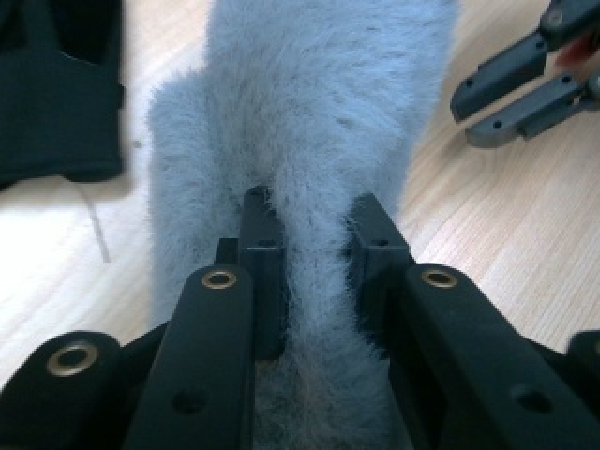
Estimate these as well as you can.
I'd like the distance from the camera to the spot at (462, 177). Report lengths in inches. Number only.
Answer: 8.0
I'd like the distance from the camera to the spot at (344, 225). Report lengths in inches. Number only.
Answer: 3.7
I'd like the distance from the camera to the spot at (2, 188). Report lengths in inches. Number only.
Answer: 6.1
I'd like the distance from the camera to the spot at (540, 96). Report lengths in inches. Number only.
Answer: 6.5
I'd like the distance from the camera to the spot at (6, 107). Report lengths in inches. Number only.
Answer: 5.9
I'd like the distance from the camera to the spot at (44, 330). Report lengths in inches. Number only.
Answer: 5.7
